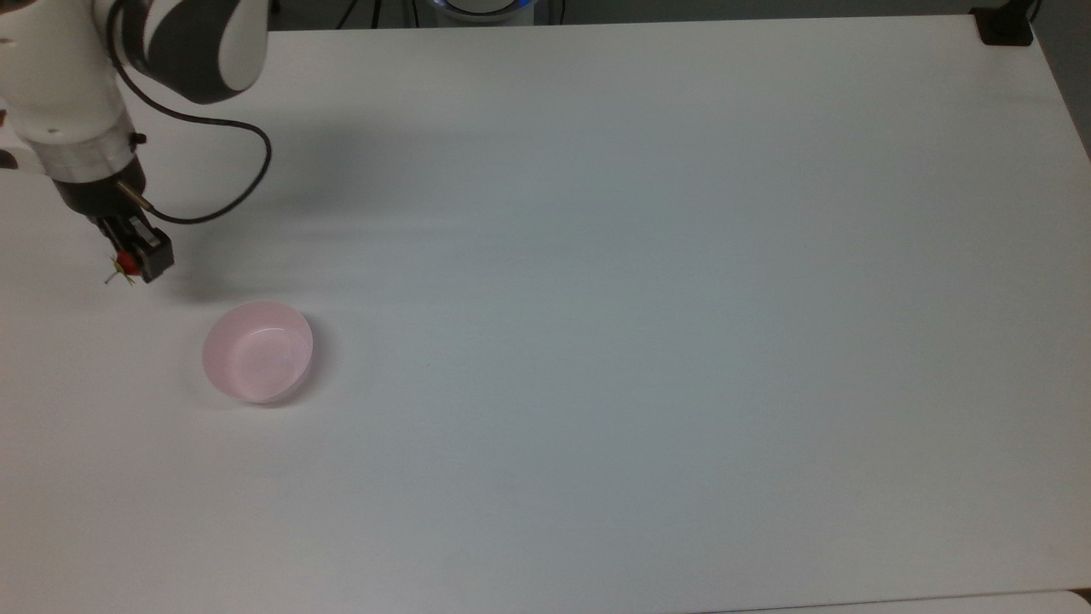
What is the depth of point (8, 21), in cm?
52.9
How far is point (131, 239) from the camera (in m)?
0.769
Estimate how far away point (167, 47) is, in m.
0.596
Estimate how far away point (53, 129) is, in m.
0.609
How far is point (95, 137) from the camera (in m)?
0.630
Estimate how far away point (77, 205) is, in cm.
69.4
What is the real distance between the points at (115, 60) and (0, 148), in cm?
11.8
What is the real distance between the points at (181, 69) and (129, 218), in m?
0.196
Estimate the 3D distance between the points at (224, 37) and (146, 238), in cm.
23.7
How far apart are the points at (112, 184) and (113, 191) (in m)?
0.006
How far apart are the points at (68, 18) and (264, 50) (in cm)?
14.3
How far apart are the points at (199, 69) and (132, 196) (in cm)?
17.8
